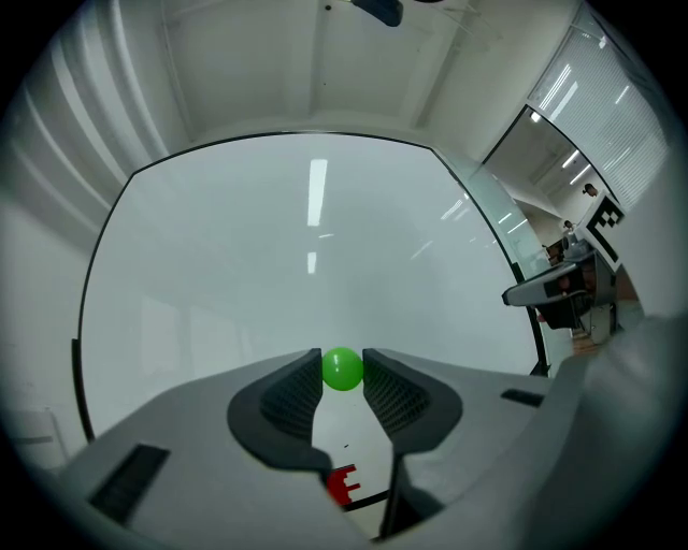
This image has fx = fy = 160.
**Question:** Point to the green magnet.
**Answer:** column 342, row 368

**Question:** need distance point column 317, row 164 to the whiteboard at column 302, row 259
[cm] Round it. Write numbers in words.
**Answer:** Twenty-seven centimetres.

